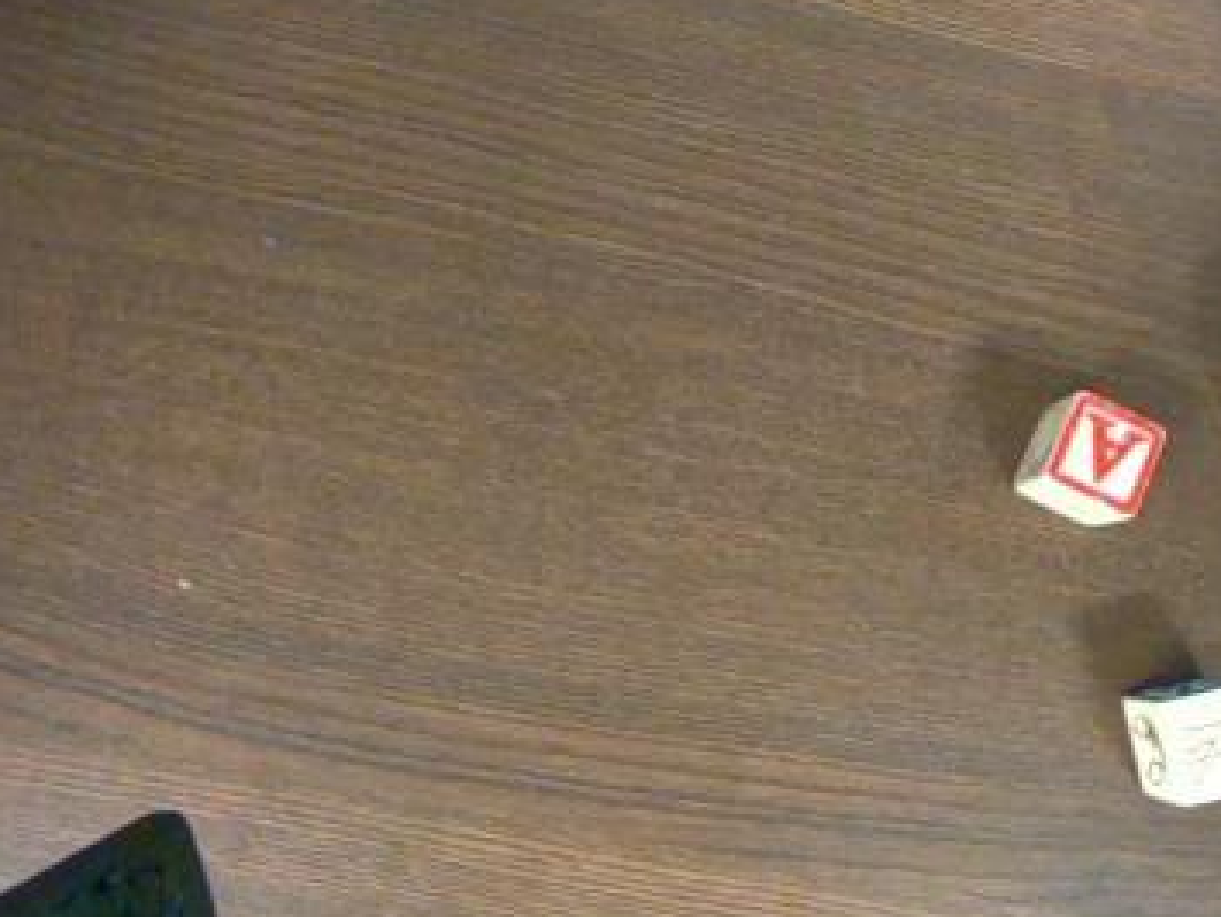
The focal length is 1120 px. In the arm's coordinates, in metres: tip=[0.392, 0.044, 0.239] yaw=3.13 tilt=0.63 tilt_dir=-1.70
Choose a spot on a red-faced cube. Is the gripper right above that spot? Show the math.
Red-faced cube: at (1088, 470)
Spot straight below the gripper: (685, 725)
Error right in the picture ≈ 0.116 m
Error up in the picture ≈ 0.076 m
Picture right, in the arm's axes = (cos(yaw), sin(yaw)) = (cos(3.13), sin(3.13)) = (-1.000, 0.012)
Picture up, in the arm's axes = (-sin(yaw), cos(yaw)) = (-0.012, -1.000)
Move = error right × picture right + error up × picture up = 0.116 × (-1.000, 0.012) + 0.076 × (-0.012, -1.000) = (-0.117, -0.075) m
New position = tip + move = (0.392, 0.044) + (-0.117, -0.075) = (0.275, -0.031) m
Length of the move = √((-0.117)² + (-0.075)²) = 0.139 m
Lined up (within 0.02 m)? 0.139 ≥ 0.02, so no
